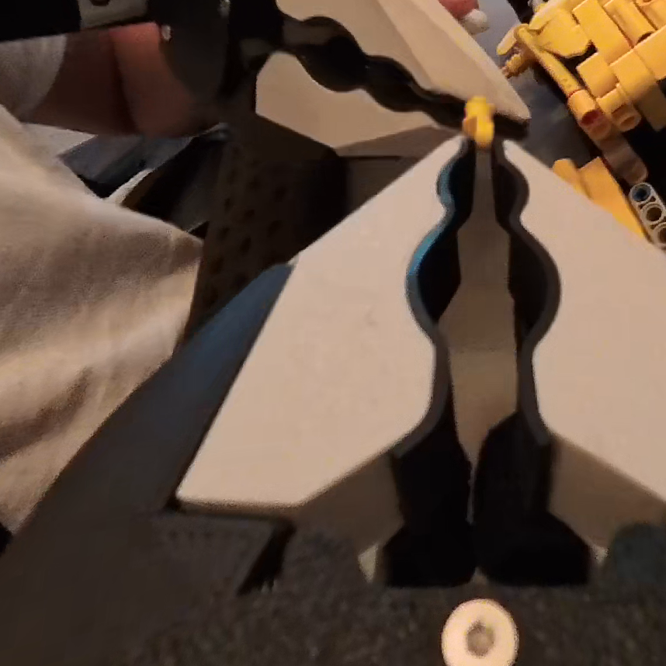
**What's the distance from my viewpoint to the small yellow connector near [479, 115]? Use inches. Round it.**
Around 6 inches.

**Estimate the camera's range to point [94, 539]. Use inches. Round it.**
That's 3 inches.

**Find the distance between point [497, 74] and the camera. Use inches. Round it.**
The camera is 6 inches from point [497, 74].

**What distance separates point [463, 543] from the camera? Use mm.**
Roughly 218 millimeters.

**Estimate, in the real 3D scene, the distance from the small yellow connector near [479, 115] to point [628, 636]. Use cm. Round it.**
Approximately 12 centimeters.

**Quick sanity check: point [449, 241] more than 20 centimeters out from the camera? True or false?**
false

